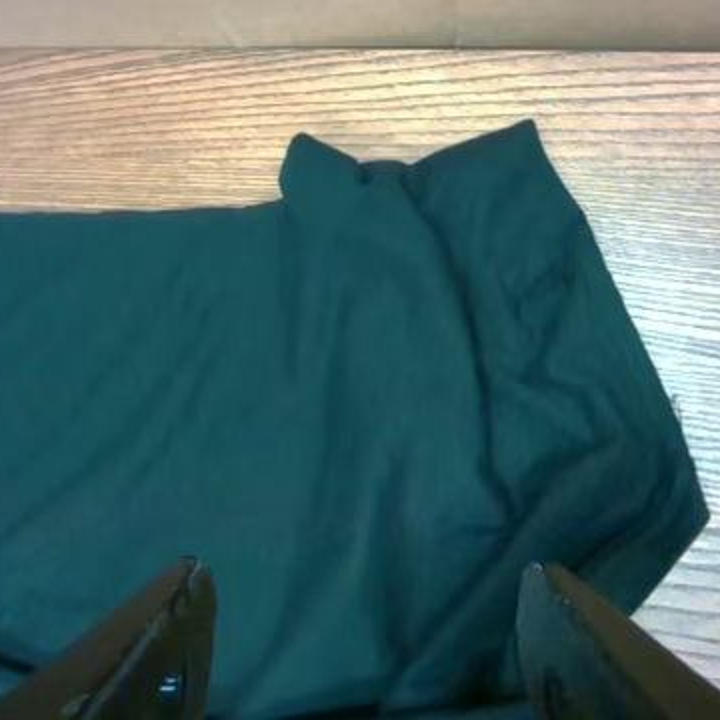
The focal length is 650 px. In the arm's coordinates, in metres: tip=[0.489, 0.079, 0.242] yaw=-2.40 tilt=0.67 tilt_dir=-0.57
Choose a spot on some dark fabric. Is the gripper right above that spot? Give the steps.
Dark fabric: at (315, 389)
Where the gripper would land: (459, 528)
Offset right in the picture ~ -0.079 m
Offset up in the picture ~ 0.074 m
Picture right, in the arm's axes = (cos(yaw), sin(yaw)) = (cos(-2.40), sin(-2.40)) = (-0.737, -0.675)
Picture up, in the arm's axes = (-sin(yaw), cos(yaw)) = (0.675, -0.737)
Move = offset right * picture right + offset up * picture up = -0.079 * (-0.737, -0.675) + 0.074 * (0.675, -0.737) = (0.108, -0.001) m
New position = tip + move = (0.489, 0.079) + (0.108, -0.001) = (0.597, 0.078) m
Length of the move = sqrt(0.108**2 + (-0.001)**2) = 0.108 m
Lined up (within 0.02 m)? 0.108 >= 0.02, so no
